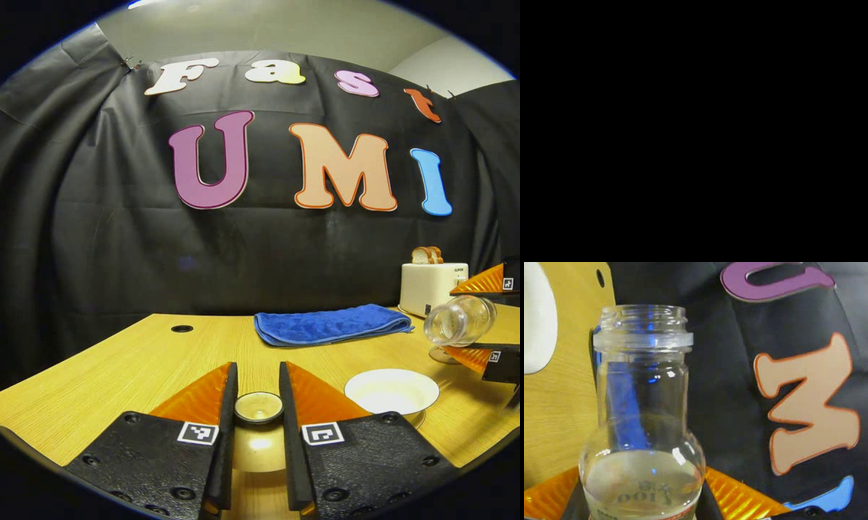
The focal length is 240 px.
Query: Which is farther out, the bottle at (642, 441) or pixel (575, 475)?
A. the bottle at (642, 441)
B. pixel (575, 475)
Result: B
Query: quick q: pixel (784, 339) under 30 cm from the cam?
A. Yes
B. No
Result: B
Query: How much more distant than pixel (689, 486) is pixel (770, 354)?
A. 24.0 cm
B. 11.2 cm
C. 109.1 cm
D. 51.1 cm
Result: D
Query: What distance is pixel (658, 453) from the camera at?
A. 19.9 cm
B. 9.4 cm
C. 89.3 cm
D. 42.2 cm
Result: B
